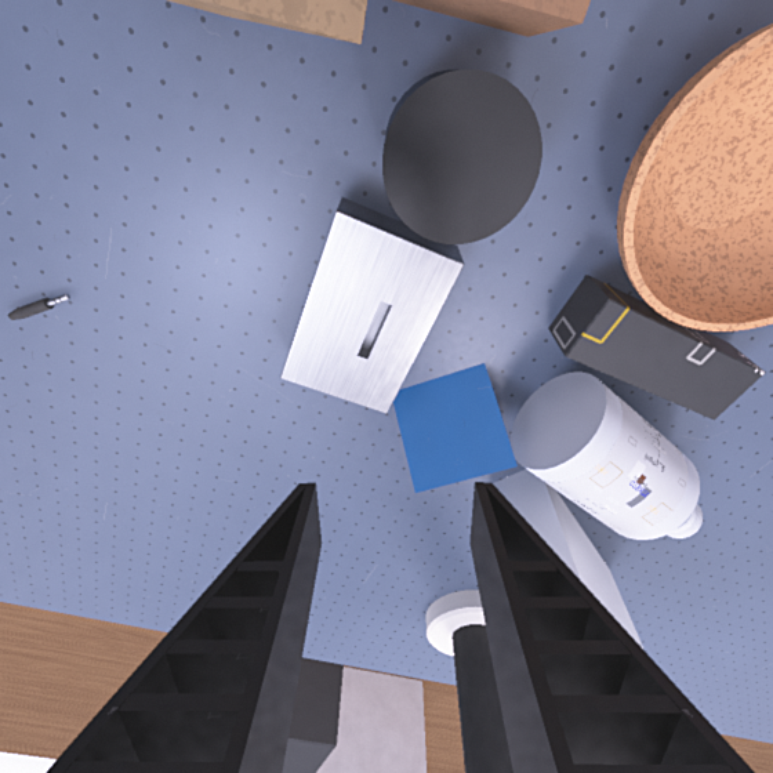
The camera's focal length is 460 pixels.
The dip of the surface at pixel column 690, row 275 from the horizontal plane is 39°.
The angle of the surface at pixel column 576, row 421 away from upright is 0°.
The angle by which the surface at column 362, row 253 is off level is 0°.
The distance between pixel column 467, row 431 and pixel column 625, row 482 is 0.093 m.
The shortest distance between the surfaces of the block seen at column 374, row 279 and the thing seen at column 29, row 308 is 0.130 m.
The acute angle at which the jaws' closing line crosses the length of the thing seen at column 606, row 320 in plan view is 25°.
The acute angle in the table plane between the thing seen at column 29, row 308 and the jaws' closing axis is 18°.
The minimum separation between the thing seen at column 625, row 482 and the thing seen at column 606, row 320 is 0.006 m.
